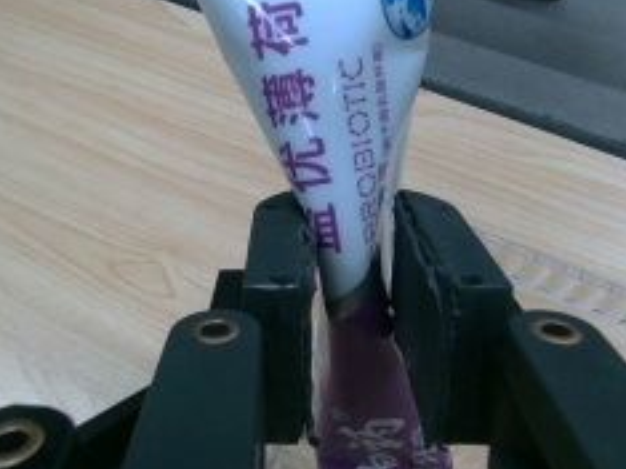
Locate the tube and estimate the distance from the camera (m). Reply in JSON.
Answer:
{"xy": [323, 83], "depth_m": 0.077}

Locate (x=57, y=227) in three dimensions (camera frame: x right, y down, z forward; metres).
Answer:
(-0.113, -0.003, 0.252)

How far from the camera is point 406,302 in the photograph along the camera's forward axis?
0.089 m

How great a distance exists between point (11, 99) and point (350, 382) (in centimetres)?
27.7

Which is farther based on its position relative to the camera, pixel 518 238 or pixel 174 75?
pixel 174 75

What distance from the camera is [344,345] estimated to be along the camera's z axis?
9.5 cm

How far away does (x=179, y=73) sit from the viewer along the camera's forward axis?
325mm

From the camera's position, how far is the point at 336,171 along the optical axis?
8.4 centimetres

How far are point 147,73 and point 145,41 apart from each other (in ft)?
0.103

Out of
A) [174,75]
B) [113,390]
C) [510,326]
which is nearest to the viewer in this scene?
[510,326]

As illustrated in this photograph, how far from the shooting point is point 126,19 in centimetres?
35.2

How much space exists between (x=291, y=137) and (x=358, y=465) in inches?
2.23

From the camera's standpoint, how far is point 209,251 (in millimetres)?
254

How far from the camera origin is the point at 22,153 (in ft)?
0.906

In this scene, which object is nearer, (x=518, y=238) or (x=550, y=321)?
(x=550, y=321)

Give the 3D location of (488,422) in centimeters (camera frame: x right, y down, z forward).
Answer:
(2.3, 2.5, 7.9)

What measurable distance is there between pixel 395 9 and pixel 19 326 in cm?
20.4

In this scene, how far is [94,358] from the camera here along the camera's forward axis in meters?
0.218
